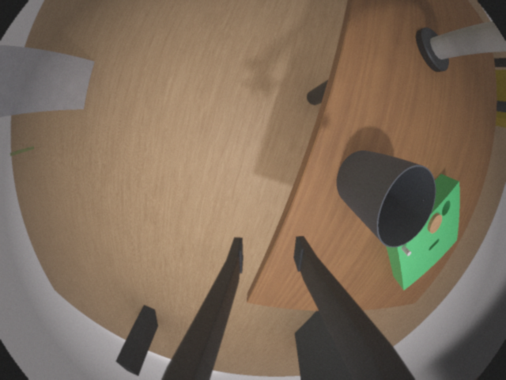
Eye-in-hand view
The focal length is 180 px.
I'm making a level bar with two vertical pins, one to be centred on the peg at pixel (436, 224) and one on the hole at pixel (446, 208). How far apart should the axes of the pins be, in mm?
41 millimeters

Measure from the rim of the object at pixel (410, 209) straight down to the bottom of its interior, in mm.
105 millimeters

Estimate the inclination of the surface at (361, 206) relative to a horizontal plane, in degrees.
89°

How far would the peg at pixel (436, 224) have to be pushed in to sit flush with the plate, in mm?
8 millimeters

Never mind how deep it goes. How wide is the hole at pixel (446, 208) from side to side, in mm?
31 millimeters

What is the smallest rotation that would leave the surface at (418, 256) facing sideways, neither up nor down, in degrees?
90°

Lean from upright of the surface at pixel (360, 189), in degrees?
1°

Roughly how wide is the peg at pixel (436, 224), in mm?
36 millimeters

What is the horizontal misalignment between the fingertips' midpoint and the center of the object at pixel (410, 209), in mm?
148 millimeters

